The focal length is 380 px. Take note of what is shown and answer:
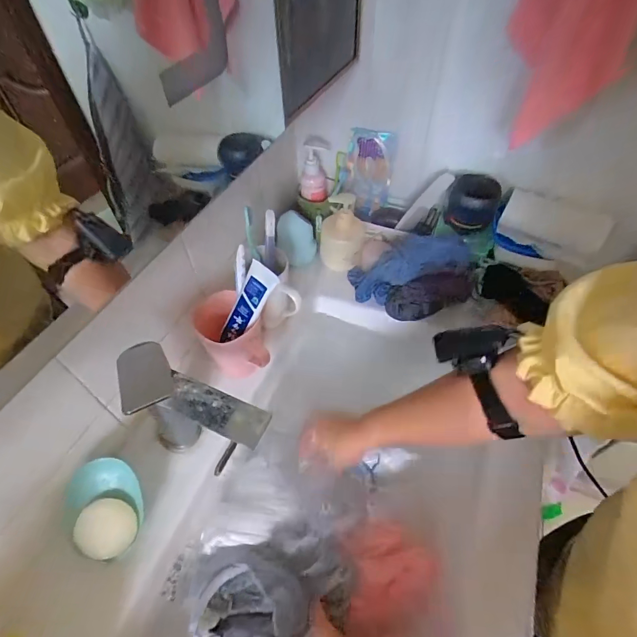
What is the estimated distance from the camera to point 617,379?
0.897ft

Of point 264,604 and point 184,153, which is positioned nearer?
point 264,604

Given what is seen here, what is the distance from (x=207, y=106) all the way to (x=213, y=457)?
718mm

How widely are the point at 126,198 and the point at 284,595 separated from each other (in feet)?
2.80

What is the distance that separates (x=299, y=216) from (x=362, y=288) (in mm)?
169

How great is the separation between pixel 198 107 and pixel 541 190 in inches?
27.31

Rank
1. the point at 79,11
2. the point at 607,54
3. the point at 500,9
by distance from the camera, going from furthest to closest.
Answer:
the point at 79,11 → the point at 500,9 → the point at 607,54

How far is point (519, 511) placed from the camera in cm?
48.0

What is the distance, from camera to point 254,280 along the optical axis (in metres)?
0.48

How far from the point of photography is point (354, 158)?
0.66 meters

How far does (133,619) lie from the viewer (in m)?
0.42

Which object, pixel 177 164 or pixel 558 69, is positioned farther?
pixel 177 164

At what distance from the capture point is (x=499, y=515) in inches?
19.02

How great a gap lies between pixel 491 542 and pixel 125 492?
1.447 feet

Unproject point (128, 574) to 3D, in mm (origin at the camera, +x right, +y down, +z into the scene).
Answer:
(-220, 297, 444)

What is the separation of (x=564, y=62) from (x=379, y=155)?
0.930 feet

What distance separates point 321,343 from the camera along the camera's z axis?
664 mm

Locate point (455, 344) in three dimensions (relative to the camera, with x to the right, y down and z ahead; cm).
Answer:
(14.4, 2.7, 40.1)

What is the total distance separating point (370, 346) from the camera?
0.67m

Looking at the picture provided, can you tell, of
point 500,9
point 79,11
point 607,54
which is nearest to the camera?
point 607,54

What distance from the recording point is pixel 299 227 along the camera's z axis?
0.67m

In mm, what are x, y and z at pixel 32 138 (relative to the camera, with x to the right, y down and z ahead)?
(-370, -233, 495)

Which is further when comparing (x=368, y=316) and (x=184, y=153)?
(x=184, y=153)
